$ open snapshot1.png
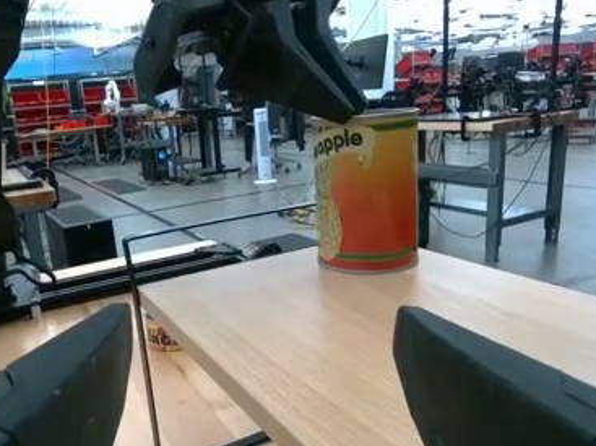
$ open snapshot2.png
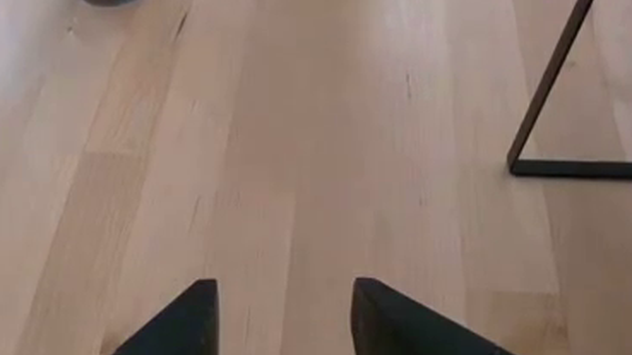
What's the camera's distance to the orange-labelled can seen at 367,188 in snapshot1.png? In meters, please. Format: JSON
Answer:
{"value_m": 0.34}
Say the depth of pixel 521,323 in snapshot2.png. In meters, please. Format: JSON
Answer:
{"value_m": 0.29}
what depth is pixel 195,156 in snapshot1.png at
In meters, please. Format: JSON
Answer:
{"value_m": 6.22}
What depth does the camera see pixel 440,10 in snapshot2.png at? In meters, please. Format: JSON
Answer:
{"value_m": 0.42}
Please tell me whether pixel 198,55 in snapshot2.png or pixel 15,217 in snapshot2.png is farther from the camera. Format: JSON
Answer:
{"value": "pixel 198,55 in snapshot2.png"}
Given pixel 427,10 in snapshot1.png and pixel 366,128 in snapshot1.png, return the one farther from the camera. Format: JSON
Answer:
{"value": "pixel 427,10 in snapshot1.png"}
